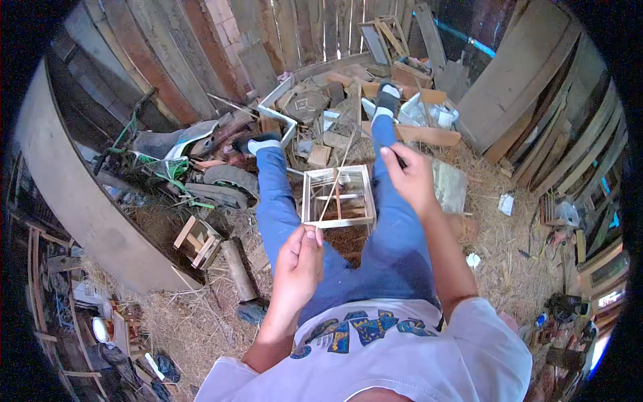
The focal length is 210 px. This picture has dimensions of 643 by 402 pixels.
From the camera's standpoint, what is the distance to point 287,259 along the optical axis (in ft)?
0.89

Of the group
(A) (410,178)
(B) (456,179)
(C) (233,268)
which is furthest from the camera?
(C) (233,268)

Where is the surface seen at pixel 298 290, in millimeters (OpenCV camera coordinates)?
(-32, 116, 259)

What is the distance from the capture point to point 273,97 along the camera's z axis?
43.34 inches

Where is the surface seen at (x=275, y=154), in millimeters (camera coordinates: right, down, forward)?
(-222, -234, 932)

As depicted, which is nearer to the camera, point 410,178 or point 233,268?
point 410,178

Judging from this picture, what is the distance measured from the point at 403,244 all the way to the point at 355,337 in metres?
0.32

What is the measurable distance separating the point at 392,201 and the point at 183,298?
44.73 inches

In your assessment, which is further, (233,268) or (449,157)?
(449,157)

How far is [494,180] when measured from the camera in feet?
3.00

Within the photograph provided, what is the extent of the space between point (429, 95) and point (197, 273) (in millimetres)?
1785

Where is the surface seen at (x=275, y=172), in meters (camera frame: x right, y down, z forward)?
(-0.197, -0.133, 0.839)

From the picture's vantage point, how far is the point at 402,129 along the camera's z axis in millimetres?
989

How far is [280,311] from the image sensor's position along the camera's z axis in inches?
10.09

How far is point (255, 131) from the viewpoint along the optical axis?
3.763ft

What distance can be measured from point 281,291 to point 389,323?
7.61 inches

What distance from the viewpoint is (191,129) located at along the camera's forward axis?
59.4 centimetres

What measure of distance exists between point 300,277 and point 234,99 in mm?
1384

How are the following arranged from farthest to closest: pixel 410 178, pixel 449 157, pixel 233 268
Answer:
pixel 449 157 → pixel 233 268 → pixel 410 178

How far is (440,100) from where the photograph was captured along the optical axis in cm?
112.2

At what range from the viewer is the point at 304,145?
1112 mm

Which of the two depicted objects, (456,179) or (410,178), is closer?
(410,178)

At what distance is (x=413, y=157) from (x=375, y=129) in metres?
0.65
